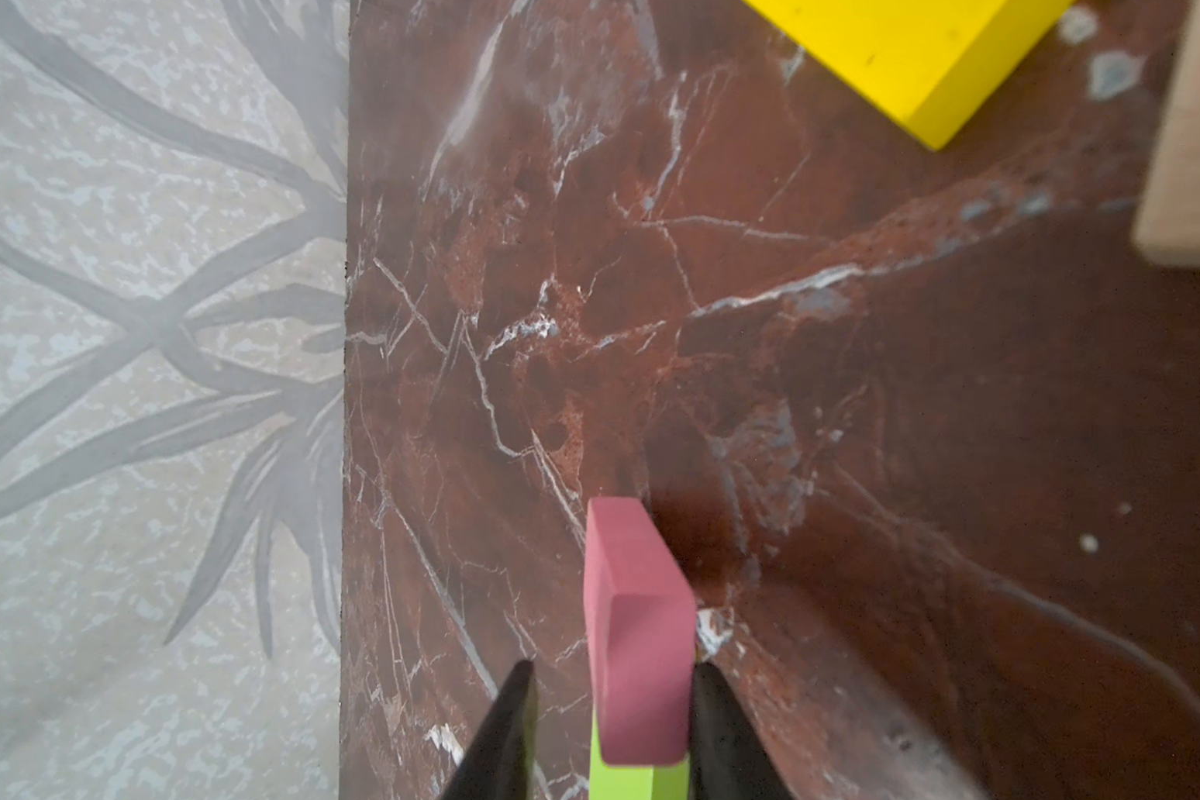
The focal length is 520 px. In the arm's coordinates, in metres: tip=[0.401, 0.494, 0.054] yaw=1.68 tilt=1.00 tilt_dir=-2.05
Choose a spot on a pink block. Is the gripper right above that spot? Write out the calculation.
Pink block: pixel (636, 634)
Spot straight below the gripper: (613, 681)
Gap right in the image ≈ 0.009 m
Gap up in the image ≈ 0.011 m
Image right, in the arm's axes = (cos(yaw), sin(yaw)) = (cos(1.68), sin(1.68)) = (-0.109, 0.994)
Image up, in the arm's axes = (-sin(yaw), cos(yaw)) = (-0.994, -0.109)
Move = gap right × image right + gap up × image up = 0.009 × (-0.109, 0.994) + 0.011 × (-0.994, -0.109) = (-0.012, 0.008) m
New position = tip + move = (0.401, 0.494) + (-0.012, 0.008) = (0.389, 0.502) m
Distance to move = √((-0.012)² + 0.008²) = 0.014 m
Lined up (within 0.02 m)? 0.014 < 0.02, so yes
